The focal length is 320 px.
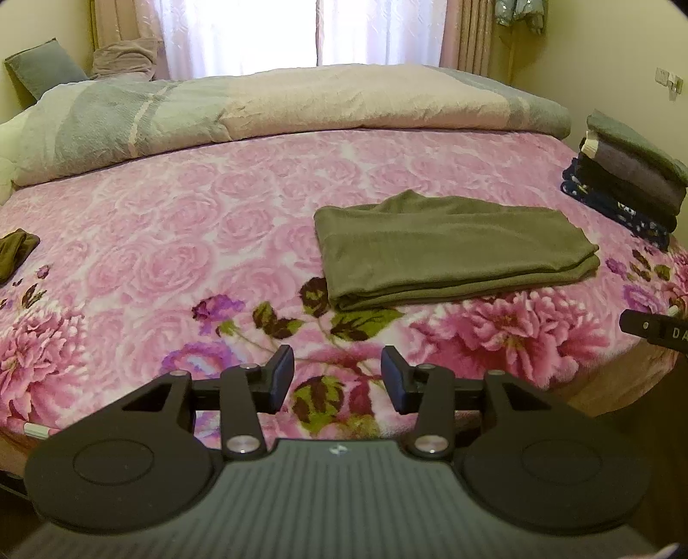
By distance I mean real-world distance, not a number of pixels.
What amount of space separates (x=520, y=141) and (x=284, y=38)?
1377 mm

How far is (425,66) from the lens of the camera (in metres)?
1.220

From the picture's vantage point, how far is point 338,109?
75.9 centimetres

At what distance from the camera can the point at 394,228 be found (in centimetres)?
43.1

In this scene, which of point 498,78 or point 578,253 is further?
point 498,78

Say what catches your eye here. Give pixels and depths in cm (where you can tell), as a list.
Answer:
- rolled duvet [258, 112]: 72.3 cm
- pink floral blanket [172, 241]: 44.4 cm
- dark brown cloth [15, 254]
- olive-green garment [452, 250]: 40.4 cm

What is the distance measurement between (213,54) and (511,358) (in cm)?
192.6

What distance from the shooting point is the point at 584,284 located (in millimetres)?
384

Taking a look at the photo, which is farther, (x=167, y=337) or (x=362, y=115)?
(x=362, y=115)

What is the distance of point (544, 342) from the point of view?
31.4cm

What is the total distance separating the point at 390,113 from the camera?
2.549ft

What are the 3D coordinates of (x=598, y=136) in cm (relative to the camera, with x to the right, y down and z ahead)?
(56.6, -32.4, 49.0)

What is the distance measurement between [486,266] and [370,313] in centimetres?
16.2

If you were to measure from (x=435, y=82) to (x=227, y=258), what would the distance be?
961 millimetres

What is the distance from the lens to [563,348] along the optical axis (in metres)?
0.308

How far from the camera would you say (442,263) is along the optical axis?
380 mm

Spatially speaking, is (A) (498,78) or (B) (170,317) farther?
(A) (498,78)

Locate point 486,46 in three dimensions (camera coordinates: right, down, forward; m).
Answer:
(0.926, -1.512, 1.500)
